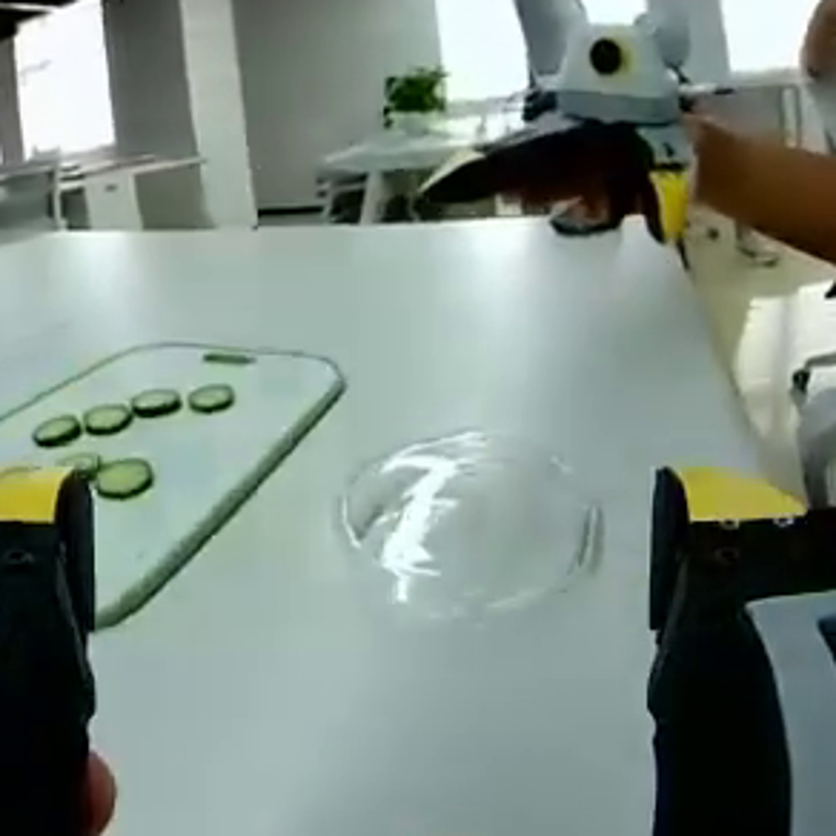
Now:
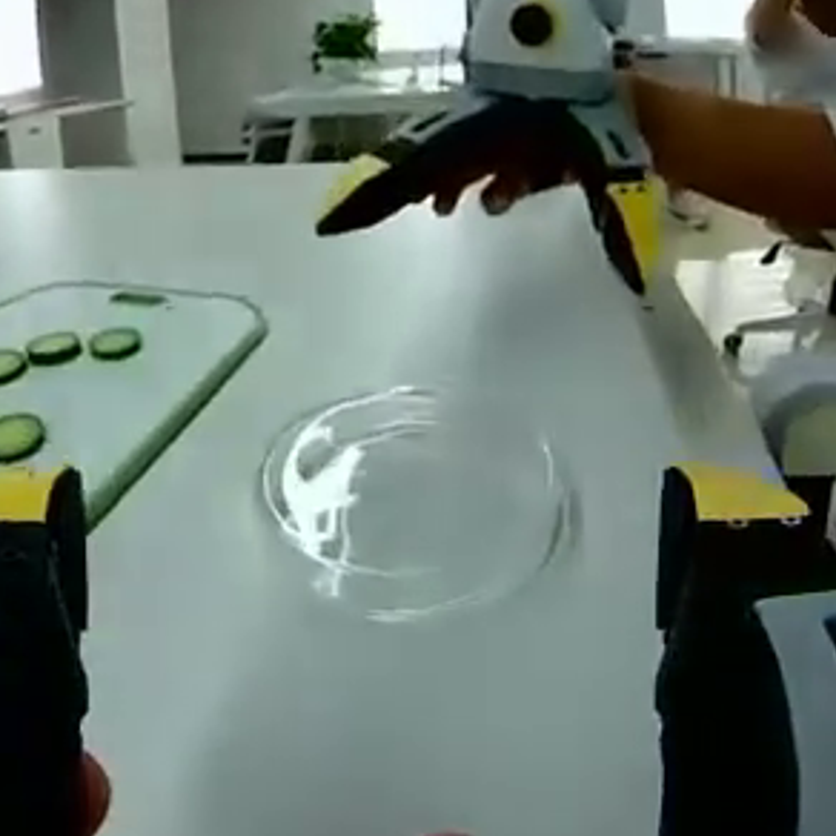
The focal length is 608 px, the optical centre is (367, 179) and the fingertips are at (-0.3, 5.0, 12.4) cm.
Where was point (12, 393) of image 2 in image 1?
[121, 441]
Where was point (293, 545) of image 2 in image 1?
[366, 568]
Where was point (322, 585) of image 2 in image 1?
[388, 601]
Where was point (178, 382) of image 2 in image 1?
[268, 431]
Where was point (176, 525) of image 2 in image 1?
[267, 551]
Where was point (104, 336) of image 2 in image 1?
[201, 392]
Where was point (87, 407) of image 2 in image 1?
[188, 453]
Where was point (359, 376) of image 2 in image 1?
[428, 423]
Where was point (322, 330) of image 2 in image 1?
[398, 383]
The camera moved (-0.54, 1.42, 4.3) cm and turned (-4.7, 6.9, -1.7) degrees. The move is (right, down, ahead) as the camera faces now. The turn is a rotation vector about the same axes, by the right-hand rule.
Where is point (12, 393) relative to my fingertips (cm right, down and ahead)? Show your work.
In image 1: (121, 441)
Lens distortion: too large to triangulate
Depth ~ 25.3 cm
Right of the camera ~ -17.8 cm
Down from the camera ~ 10.7 cm
Offset = (right, down, depth) - fingertips = (-17.8, 10.7, 25.3) - (-0.3, 5.0, 12.4) = (-17.5, 5.7, 12.9) cm
Is that point where the fingertips would close? no
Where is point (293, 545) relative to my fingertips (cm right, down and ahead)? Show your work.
In image 1: (366, 568)
Lens distortion: too large to triangulate
Depth ~ 17.3 cm
Right of the camera ~ -2.5 cm
Down from the camera ~ 12.0 cm
Offset = (right, down, depth) - fingertips = (-2.5, 12.0, 17.3) - (-0.3, 5.0, 12.4) = (-2.2, 7.0, 4.9) cm
Is that point where the fingertips would close? no
